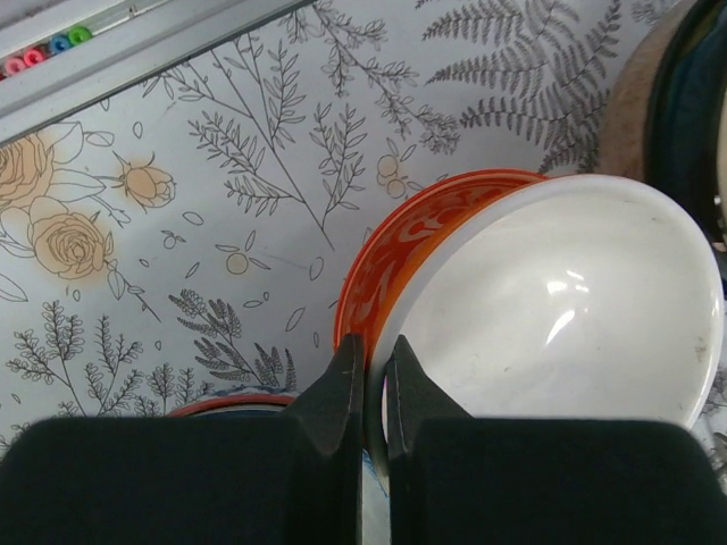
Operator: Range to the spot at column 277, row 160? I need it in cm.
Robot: Approximately 20.6 cm.
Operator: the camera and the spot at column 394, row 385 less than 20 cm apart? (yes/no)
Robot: Yes.
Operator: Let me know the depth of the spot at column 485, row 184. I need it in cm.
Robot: Approximately 16.0 cm.
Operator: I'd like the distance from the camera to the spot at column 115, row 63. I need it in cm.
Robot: Approximately 19.1 cm.
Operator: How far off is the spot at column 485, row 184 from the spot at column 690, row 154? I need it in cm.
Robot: Approximately 6.5 cm.
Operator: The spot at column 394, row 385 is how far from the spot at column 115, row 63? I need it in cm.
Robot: Approximately 17.2 cm.
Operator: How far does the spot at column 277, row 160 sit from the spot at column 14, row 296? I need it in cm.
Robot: Approximately 11.9 cm.
